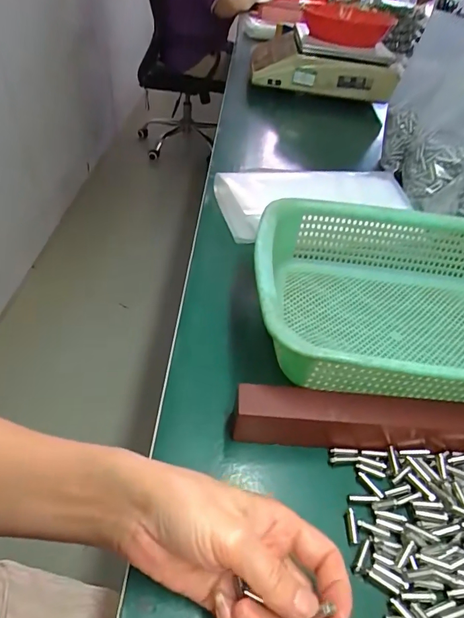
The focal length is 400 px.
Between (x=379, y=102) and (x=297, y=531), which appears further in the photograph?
(x=379, y=102)

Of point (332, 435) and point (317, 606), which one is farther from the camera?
point (332, 435)

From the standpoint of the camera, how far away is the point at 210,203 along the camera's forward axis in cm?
54.9

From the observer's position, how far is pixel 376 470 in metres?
0.293

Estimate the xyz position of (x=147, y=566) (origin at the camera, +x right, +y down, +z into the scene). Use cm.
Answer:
(-4.4, 13.5, 21.2)

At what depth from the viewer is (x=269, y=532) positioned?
0.217 meters

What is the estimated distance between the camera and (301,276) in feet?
1.455

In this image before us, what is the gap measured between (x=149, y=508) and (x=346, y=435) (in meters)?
0.153

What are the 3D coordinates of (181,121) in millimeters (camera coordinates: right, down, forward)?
(-296, -1098, 2371)

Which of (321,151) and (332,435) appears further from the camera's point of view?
(321,151)

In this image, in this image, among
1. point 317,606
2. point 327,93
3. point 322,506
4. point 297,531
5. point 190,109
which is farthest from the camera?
point 190,109

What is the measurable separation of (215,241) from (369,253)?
0.591 feet

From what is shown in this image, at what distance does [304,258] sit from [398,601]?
1.033 feet

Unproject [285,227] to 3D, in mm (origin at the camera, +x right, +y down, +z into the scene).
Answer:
(57, -86, 426)

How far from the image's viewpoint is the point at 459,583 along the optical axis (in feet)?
0.793

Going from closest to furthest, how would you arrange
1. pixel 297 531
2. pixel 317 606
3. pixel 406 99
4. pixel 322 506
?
1. pixel 317 606
2. pixel 297 531
3. pixel 322 506
4. pixel 406 99

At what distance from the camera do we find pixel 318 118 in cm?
95.8

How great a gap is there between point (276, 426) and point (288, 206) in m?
0.230

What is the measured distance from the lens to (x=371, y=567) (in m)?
0.245

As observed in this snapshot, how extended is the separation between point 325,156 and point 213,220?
0.589m

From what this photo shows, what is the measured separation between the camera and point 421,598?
0.236 m

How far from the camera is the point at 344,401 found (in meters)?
0.293

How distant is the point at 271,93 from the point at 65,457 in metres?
0.911
